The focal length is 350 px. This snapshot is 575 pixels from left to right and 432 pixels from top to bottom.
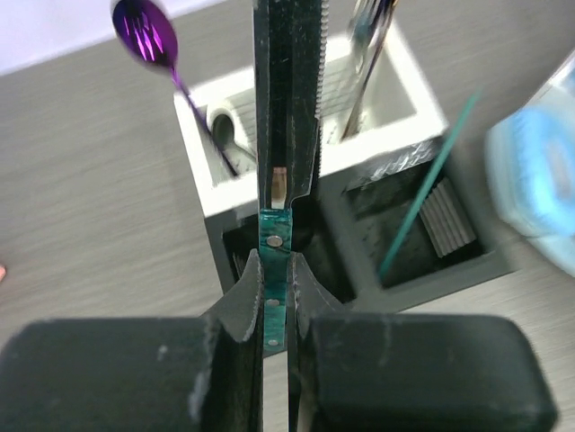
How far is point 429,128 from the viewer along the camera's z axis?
25.7 cm

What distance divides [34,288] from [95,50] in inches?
12.59

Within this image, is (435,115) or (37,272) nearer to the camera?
(435,115)

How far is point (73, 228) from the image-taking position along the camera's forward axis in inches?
16.13

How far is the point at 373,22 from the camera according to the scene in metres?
0.264

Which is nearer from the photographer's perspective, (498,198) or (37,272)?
(498,198)

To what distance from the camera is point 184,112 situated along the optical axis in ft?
0.927

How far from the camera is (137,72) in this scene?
1.507ft

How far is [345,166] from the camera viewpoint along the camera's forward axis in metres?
0.255

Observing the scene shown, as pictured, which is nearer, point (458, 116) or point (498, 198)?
point (498, 198)

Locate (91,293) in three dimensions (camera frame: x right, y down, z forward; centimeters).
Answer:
(-21.8, 8.4, 38.6)

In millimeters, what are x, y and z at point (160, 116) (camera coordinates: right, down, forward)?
(-159, -126, 437)

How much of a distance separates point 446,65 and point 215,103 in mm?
292

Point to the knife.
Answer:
(286, 108)

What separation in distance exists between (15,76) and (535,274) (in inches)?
26.82

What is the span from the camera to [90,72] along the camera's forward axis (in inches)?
18.44

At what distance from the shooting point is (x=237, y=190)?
0.851 ft

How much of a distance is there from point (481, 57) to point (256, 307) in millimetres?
452
